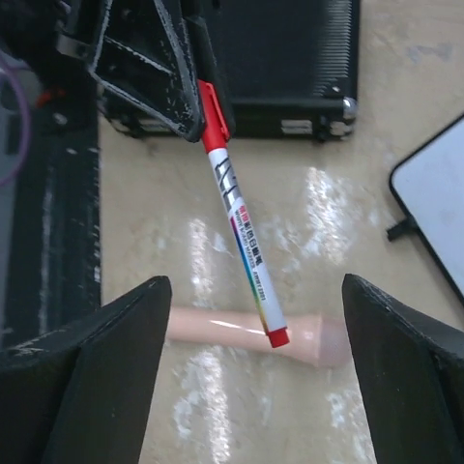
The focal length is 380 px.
Q: If they were exactly equal in size, which would fill less of the frame: the marker near [216, 135] or the pink microphone near [319, 343]?
A: the pink microphone
Q: Advising a photographer using on-camera flash on two matching objects: which risks being overexposed, the marker near [216, 135] or the pink microphone near [319, 343]?
A: the marker
Q: If a cover slid in from the right edge of the image, would the marker near [216, 135] be hidden after or before the pink microphone near [319, 343]?
A: after
